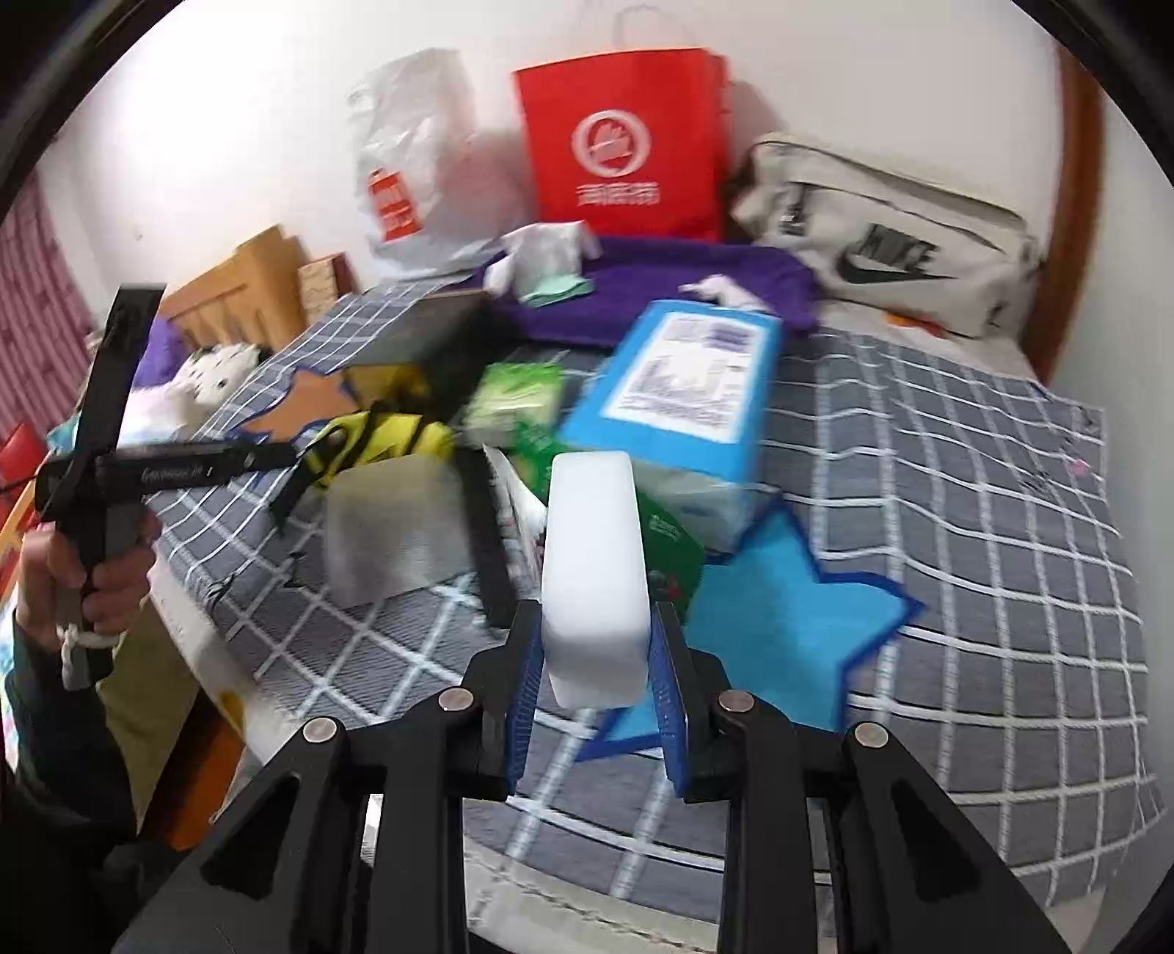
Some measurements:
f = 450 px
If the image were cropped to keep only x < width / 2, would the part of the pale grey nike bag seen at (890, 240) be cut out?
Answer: Yes
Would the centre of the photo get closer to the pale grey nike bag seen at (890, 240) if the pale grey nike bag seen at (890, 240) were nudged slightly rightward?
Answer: No
